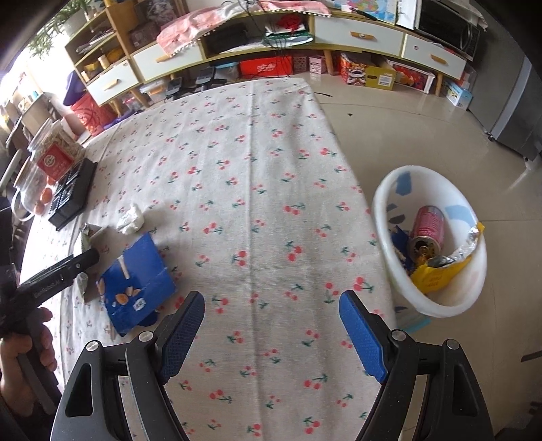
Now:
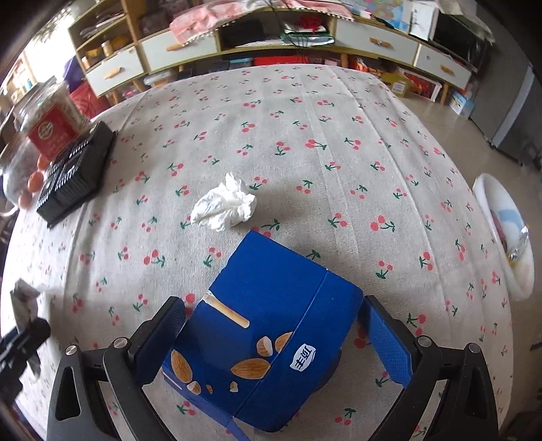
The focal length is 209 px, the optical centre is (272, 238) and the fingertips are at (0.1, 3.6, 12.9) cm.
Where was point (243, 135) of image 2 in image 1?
[157, 168]
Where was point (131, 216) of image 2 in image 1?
[98, 225]
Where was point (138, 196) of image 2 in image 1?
[103, 213]
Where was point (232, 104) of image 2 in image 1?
[161, 140]
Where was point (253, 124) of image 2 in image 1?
[165, 158]
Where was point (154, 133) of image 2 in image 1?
[116, 165]
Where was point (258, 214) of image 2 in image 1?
[148, 224]
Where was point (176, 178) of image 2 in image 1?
[120, 201]
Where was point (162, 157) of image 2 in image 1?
[117, 185]
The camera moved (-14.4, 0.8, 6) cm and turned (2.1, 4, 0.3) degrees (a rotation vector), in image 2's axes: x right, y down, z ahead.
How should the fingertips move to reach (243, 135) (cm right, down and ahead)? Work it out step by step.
In image 1: (157, 168)
Lens distortion: too large to triangulate
Depth by eye ≈ 16.9 cm
Right of the camera ≈ -2.6 cm
Down from the camera ≈ -9.2 cm
Offset = (right, down, depth) - fingertips = (-2.6, -9.2, 16.9) - (0.1, 3.6, 12.9) = (-2.7, -12.8, 4.0) cm
Would closing now pinch that exact spot? no
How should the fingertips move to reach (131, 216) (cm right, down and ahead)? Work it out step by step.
In image 1: (98, 225)
Lens distortion: too large to triangulate
Depth by eye ≈ 14.0 cm
Right of the camera ≈ -11.4 cm
Down from the camera ≈ -1.8 cm
Offset = (right, down, depth) - fingertips = (-11.4, -1.8, 14.0) - (0.1, 3.6, 12.9) = (-11.5, -5.4, 1.1) cm
Would closing now pinch that exact spot? no
